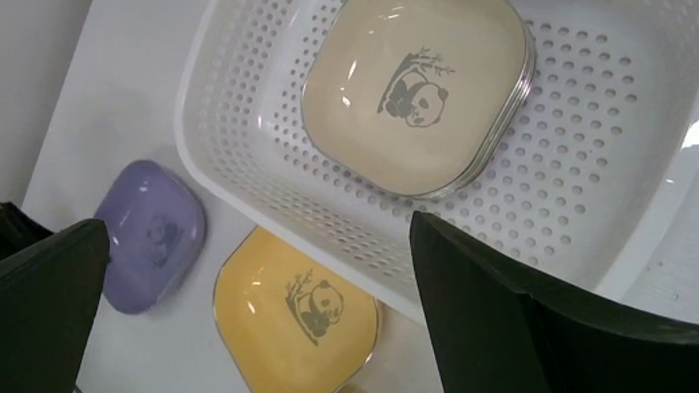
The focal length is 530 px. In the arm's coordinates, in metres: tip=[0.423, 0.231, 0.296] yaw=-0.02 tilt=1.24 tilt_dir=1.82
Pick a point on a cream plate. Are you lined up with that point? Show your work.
Cream plate: pixel (418, 80)
Going straight down, the gripper lands at: (511, 272)
Gap right in the picture ≈ -0.041 m
Gap up in the picture ≈ 0.138 m
Picture right, in the arm's axes = (cos(yaw), sin(yaw)) = (cos(-0.02), sin(-0.02)) = (1.000, -0.020)
Picture up, in the arm's axes = (-sin(yaw), cos(yaw)) = (0.020, 1.000)
Move = gap right × picture right + gap up × picture up = -0.041 × (1.000, -0.020) + 0.138 × (0.020, 1.000) = (-0.038, 0.139) m
Target = tip + move = (0.423, 0.231) + (-0.038, 0.139) = (0.385, 0.370) m
Distance to move = √((-0.038)² + 0.139²) = 0.144 m
Lined up (within 0.02 m)? 0.144 ≥ 0.02, so no
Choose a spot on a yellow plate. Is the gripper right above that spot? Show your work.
Yellow plate: pixel (299, 329)
Going straight down, the gripper lands at: (511, 272)
Gap right in the picture ≈ -0.176 m
Gap up in the picture ≈ -0.040 m
Picture right, in the arm's axes = (cos(yaw), sin(yaw)) = (cos(-0.02), sin(-0.02)) = (1.000, -0.020)
Picture up, in the arm's axes = (-sin(yaw), cos(yaw)) = (0.020, 1.000)
Move = gap right × picture right + gap up × picture up = -0.176 × (1.000, -0.020) + (-0.040) × (0.020, 1.000) = (-0.177, -0.036) m
Target = tip + move = (0.423, 0.231) + (-0.177, -0.036) = (0.246, 0.195) m
Distance to move = √((-0.177)² + (-0.036)²) = 0.181 m
Lined up (within 0.02 m)? 0.181 ≥ 0.02, so no
